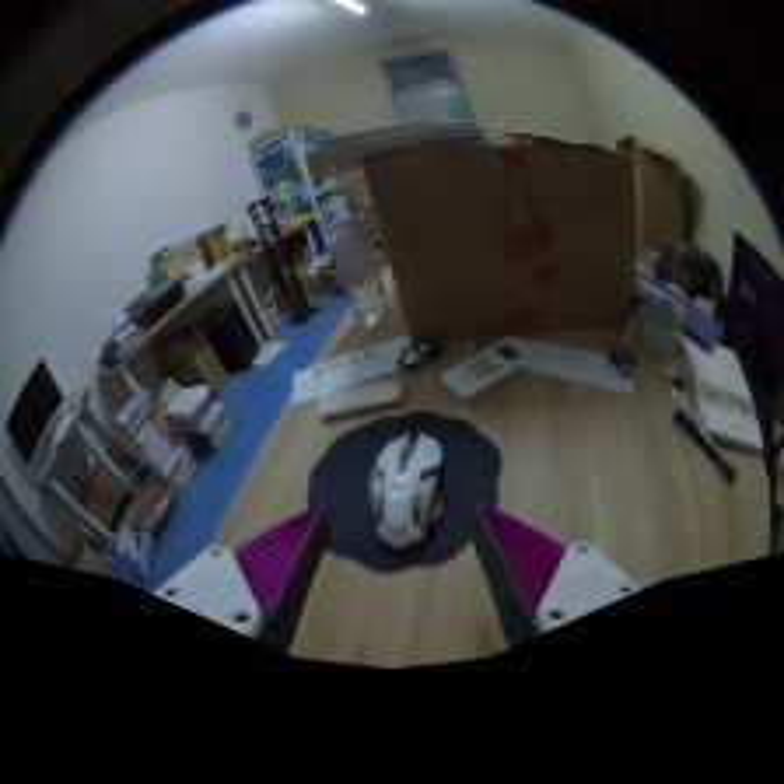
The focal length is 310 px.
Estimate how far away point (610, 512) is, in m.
0.226
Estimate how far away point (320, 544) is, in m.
0.133
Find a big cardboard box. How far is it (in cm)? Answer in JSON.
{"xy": [519, 236], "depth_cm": 35.9}
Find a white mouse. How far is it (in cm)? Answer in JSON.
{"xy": [407, 474], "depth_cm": 28.0}
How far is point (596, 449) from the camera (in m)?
0.284
